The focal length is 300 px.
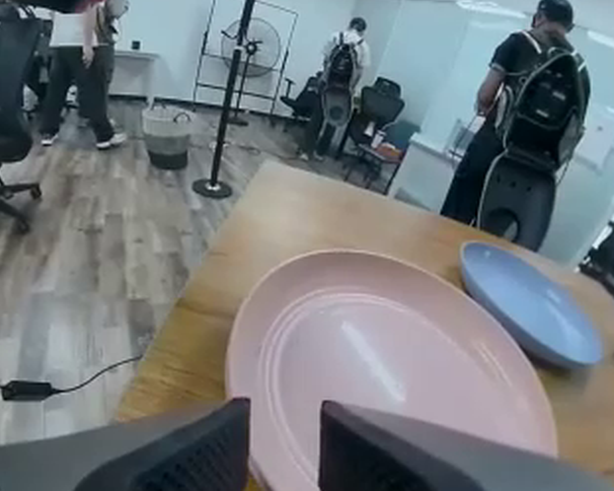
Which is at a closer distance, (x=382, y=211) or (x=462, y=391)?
(x=462, y=391)

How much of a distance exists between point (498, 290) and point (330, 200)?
30.1 centimetres

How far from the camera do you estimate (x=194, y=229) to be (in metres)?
1.65

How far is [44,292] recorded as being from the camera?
95.1 cm

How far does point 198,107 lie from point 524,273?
4741 millimetres

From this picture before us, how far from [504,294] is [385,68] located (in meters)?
4.19

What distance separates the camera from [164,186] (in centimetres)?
197.3

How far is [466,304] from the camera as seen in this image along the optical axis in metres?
0.27

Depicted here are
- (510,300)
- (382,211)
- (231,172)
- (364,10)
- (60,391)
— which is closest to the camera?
(510,300)

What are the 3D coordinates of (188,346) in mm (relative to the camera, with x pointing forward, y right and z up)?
(196, -84, -72)

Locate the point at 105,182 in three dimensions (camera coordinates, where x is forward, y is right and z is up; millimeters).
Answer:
(1786, -1378, 454)

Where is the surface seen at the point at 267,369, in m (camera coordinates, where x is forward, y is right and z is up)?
(0.182, -0.025, -0.081)

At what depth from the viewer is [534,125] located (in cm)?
102.1

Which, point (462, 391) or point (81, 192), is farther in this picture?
point (81, 192)

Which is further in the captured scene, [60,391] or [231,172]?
[231,172]

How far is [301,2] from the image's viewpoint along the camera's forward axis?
379.1cm

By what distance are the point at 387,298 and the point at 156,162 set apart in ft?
7.82

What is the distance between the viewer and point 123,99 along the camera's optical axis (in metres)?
3.72

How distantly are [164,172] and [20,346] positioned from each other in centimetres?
169.6

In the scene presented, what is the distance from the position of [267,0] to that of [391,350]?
195.57 inches

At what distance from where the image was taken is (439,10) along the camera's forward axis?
295.3 cm

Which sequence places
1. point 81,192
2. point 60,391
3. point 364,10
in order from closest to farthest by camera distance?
point 60,391, point 81,192, point 364,10

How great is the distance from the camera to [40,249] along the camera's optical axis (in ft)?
3.67
